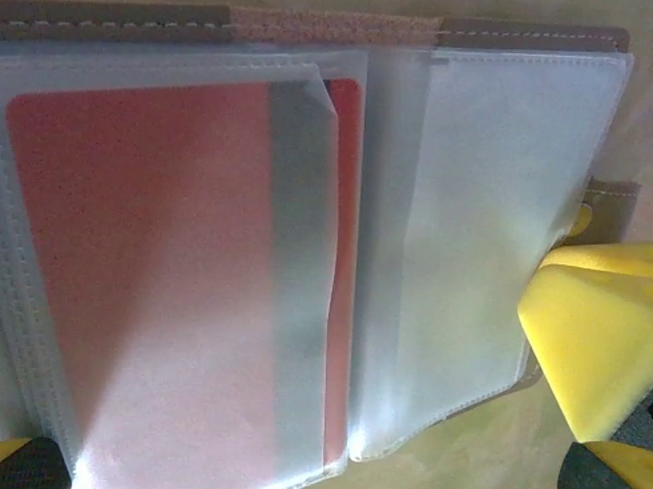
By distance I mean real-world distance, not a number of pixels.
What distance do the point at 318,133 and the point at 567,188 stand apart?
0.244 feet

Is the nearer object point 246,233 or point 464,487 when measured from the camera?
point 246,233

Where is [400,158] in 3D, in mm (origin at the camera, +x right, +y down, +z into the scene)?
(14, -16, 103)

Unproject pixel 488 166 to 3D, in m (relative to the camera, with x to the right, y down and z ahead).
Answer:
(0.035, -0.017, 0.115)

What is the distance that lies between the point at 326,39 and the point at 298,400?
0.07 m

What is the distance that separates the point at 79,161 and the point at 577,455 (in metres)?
0.09

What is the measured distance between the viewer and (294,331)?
104 millimetres

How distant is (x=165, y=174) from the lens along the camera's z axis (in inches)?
3.15

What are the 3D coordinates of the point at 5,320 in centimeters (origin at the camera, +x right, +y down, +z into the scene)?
(-4.9, 1.2, 7.7)

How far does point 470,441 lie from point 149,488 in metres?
0.11

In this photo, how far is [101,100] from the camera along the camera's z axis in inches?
2.87

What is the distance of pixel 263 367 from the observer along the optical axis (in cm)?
10.4

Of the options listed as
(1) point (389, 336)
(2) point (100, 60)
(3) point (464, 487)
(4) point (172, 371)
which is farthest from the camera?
(3) point (464, 487)

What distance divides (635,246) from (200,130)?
0.12 meters

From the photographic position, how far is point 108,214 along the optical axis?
0.255ft

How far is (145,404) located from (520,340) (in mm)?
104

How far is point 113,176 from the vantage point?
0.251 feet

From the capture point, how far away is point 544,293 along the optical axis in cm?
13.1

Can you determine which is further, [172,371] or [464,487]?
[464,487]

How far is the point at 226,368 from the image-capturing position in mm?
99

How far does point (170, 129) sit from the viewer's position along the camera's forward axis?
0.08 meters

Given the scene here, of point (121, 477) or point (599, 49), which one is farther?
point (599, 49)

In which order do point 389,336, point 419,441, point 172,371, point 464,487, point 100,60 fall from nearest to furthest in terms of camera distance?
point 100,60, point 172,371, point 389,336, point 419,441, point 464,487
